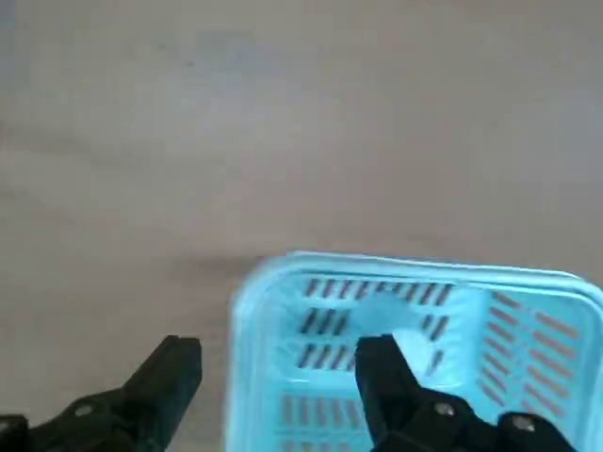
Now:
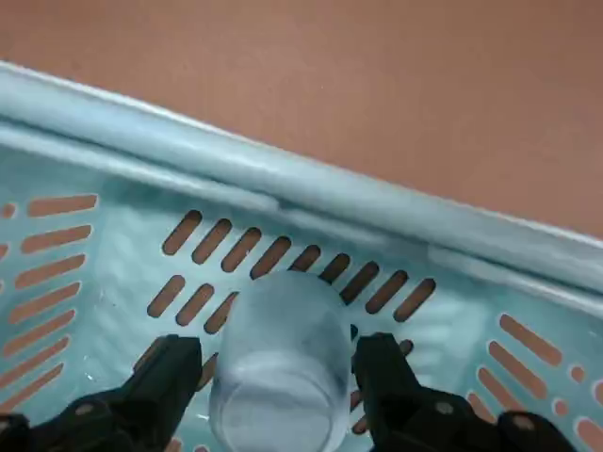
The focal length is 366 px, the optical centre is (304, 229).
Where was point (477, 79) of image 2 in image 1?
[452, 175]
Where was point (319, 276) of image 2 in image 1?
[389, 293]
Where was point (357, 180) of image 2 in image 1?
[438, 273]
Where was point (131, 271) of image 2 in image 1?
[288, 311]
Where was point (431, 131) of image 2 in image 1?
[434, 206]
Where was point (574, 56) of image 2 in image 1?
[497, 155]
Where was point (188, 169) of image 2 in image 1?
[396, 279]
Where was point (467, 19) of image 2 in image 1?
[441, 147]
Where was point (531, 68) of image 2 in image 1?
[478, 165]
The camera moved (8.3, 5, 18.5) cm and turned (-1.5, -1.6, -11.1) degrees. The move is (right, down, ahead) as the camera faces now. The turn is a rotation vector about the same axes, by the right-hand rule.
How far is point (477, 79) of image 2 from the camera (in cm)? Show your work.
Same point in image 1: (452, 175)
Lens distortion: small
Without the rotation = (452, 175) rotated by (1.5, 1.6, 11.1) degrees = (473, 196)
Disparity in y = 196 - 79 = 117 px
Pixels from centre = 196 - 229 = -33 px
Depth = (focal length * move down - pixels from centre * move ahead) / disparity = (366 * 5 - (-33) * 18.5) / 117 = (1830 - (-610.5)) / 117 = 2440.5 / 117 = 20.9 cm
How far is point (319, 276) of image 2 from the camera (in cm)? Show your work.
Same point in image 1: (389, 293)
Lens distortion: small
Without the rotation = (389, 293) rotated by (1.5, 1.6, 11.1) degrees = (386, 300)
Disparity in x = 386 - 319 = 67 px
Pixels from centre = 386 - 304 = 82 px
Depth = (focal length * move right - pixels from centre * move ahead) / disparity = (366 * 8.3 - 82 * 18.5) / 67 = (3037.8 - 1517) / 67 = 1520.8 / 67 = 22.7 cm
